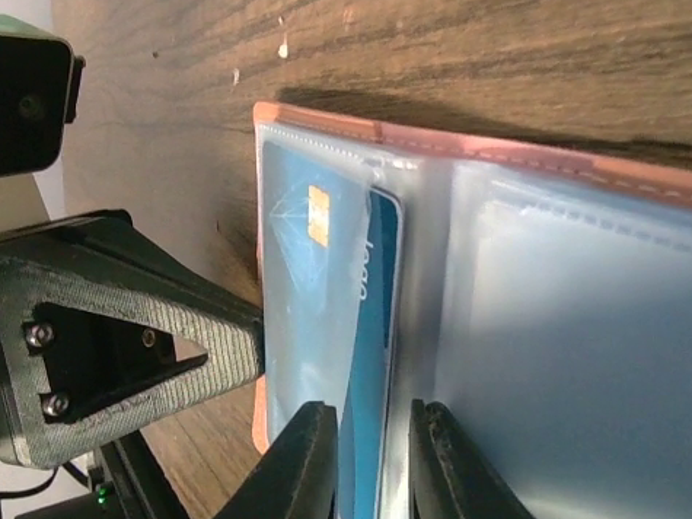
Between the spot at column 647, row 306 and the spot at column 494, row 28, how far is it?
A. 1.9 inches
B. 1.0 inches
A. 1.9 inches
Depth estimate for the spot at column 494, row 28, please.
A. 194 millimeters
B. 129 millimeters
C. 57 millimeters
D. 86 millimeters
D. 86 millimeters
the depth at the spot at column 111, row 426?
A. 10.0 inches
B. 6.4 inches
B. 6.4 inches
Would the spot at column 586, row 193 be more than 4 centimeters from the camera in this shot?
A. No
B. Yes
B. Yes
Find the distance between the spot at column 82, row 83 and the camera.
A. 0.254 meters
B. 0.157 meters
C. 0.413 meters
C. 0.413 meters
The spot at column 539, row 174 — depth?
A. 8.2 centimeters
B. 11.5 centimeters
A. 8.2 centimeters
